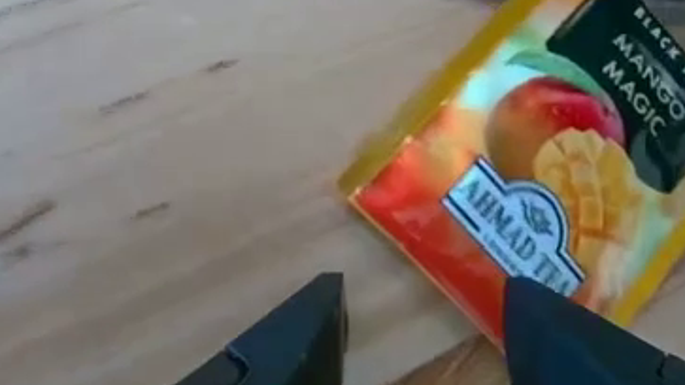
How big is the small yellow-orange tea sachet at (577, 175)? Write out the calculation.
Real size ~ 6.3 cm
Opposite edges: (458, 56), (668, 266)
Size in pixels = sqrt((668 - 458)**2 + (266 - 56)**2) = 297 px
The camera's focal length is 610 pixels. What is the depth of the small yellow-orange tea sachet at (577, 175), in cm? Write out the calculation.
Depth = focal length * real size / size in pixels = 610 * 6.3 / 297 = 12.9 cm
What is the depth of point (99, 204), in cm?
10.1
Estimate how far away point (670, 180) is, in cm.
12.9
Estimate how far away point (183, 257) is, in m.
0.104
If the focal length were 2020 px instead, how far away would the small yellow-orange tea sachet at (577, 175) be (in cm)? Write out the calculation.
Depth = focal length * real size / size in pixels = 2020 * 6.3 / 297 = 42.8 cm
